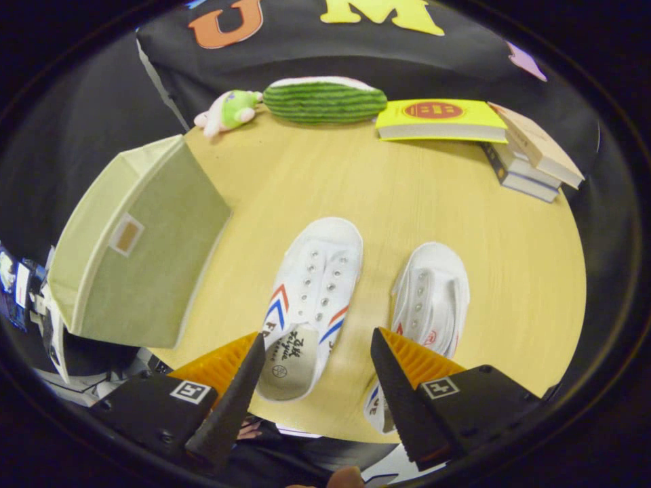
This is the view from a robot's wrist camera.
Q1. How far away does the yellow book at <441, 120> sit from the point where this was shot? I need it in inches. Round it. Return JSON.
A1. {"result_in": 13}

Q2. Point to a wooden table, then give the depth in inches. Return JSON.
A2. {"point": [387, 203], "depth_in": 12}

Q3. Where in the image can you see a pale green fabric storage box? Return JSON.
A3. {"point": [143, 244]}

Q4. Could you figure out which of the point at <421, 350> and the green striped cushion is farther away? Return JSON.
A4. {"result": "green striped cushion"}

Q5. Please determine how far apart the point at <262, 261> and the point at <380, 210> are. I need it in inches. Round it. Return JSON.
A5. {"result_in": 7}

